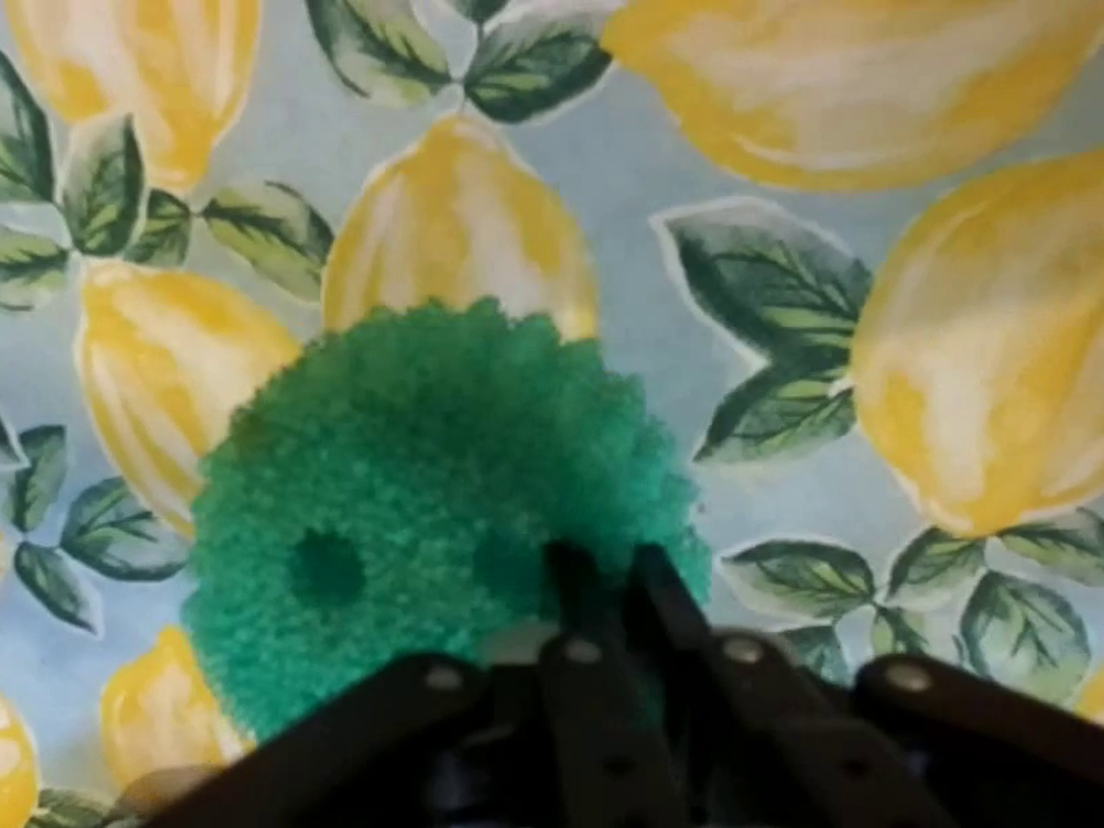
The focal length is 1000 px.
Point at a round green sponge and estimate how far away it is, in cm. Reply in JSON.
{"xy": [449, 444], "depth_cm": 15.8}
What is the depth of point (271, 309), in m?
0.25
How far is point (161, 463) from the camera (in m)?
0.28
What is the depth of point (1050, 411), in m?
0.21
